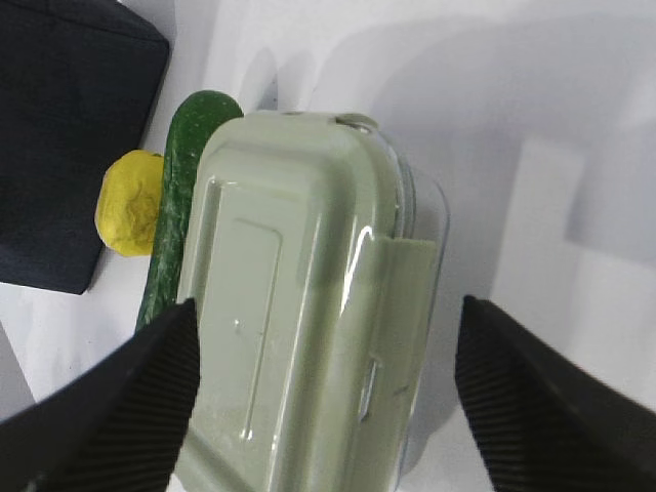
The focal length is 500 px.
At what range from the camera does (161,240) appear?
0.262 meters

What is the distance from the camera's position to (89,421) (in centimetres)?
7.1

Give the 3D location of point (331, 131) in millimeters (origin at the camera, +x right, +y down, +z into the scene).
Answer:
(0, -28, 147)

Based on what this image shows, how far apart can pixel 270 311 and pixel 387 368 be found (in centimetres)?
4.0

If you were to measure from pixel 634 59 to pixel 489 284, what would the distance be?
0.078m

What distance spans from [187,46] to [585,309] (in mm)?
294

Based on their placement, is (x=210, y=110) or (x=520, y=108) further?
(x=210, y=110)

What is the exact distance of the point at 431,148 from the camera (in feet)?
0.617

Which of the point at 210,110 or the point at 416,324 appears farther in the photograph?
the point at 210,110

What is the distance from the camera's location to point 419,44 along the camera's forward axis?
19.5cm

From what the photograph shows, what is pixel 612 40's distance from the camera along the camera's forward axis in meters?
0.145

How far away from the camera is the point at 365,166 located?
138mm

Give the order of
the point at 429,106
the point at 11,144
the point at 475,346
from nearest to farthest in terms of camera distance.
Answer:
1. the point at 475,346
2. the point at 429,106
3. the point at 11,144

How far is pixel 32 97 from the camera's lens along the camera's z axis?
0.318m

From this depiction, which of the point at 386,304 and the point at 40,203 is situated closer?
the point at 386,304

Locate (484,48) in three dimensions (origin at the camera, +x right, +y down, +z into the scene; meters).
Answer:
(0.053, -0.062, 0.175)

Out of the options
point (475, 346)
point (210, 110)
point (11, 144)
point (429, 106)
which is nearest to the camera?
point (475, 346)

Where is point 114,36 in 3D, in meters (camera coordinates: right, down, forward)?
(-0.140, -0.124, 0.329)

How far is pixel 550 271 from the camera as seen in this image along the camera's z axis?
0.503ft

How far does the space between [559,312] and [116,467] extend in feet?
0.411

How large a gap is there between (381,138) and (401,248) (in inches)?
1.31

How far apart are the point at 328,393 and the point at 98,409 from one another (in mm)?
78

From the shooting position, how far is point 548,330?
6.02 inches
